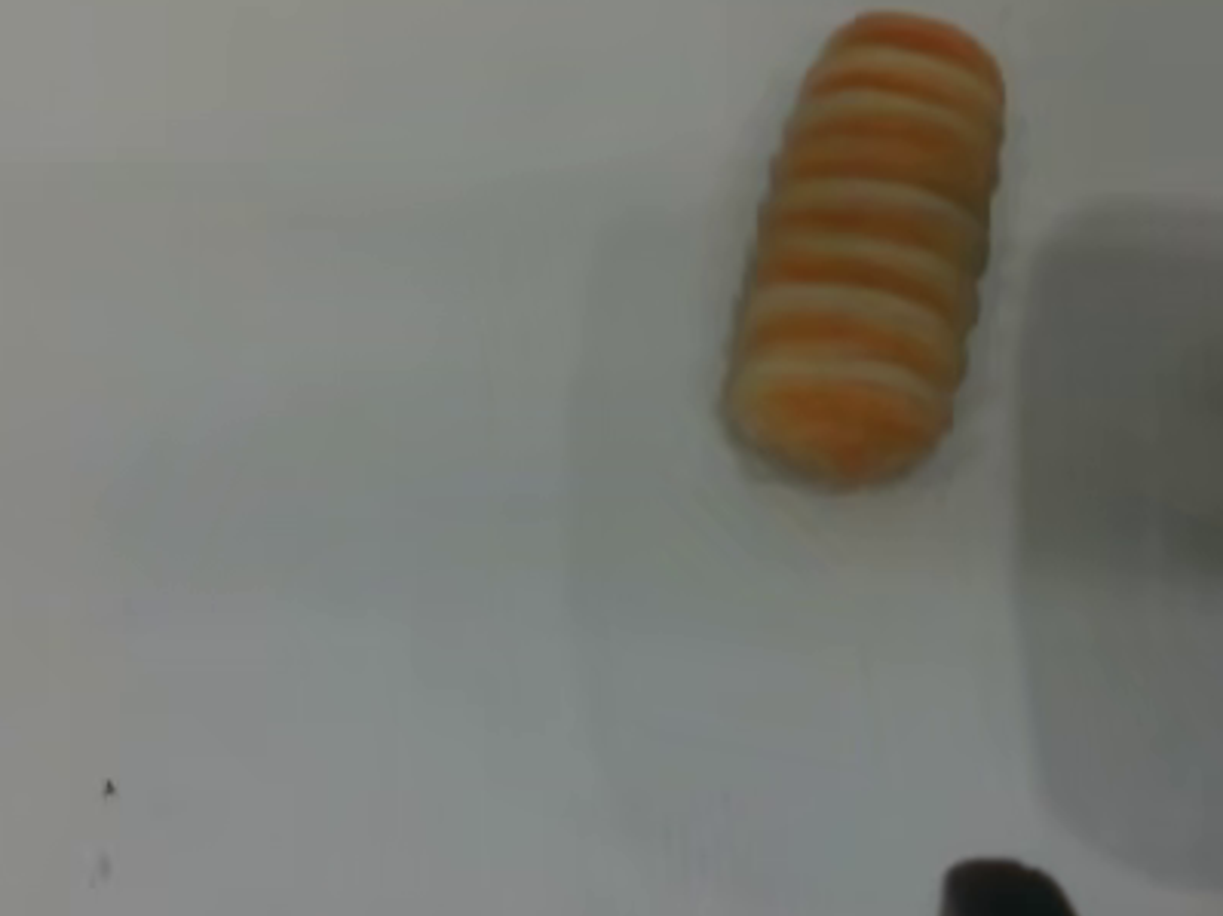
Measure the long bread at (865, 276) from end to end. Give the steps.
Real span ≈ 14.5 cm
Edges: (815, 483), (929, 15)
Span in the image = sqrt((929 - 815)^2 + (483 - 15)^2) = 482 px
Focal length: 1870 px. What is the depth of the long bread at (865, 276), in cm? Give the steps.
Distance = focal length * real span / span in the image = 1870 * 14.5 / 482 = 56.3 cm
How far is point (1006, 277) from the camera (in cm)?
55.9
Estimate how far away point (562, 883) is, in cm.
47.2
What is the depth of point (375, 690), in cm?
48.9
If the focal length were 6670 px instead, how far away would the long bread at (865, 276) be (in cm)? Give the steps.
Distance = focal length * real span / span in the image = 6670 * 14.5 / 482 = 200.7 cm
